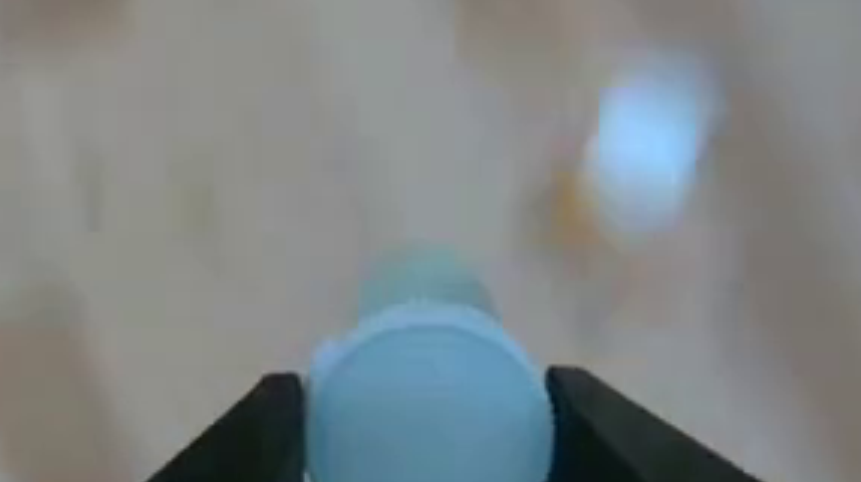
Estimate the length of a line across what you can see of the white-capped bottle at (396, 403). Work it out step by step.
True size ≈ 2.3 cm
Edge pixels: (308, 403), (549, 403)
Apparent size = 549 − 308 = 241 px
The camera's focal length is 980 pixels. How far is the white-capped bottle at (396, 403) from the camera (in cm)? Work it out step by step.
Depth = focal length × true size ÷ apparent size = 980 × 2.3 ÷ 241 = 9.4 cm
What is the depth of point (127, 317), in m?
0.296
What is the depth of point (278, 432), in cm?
8.9
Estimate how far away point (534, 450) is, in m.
0.095
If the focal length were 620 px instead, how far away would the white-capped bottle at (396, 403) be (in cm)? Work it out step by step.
Depth = focal length × true size ÷ apparent size = 620 × 2.3 ÷ 241 = 5.9 cm
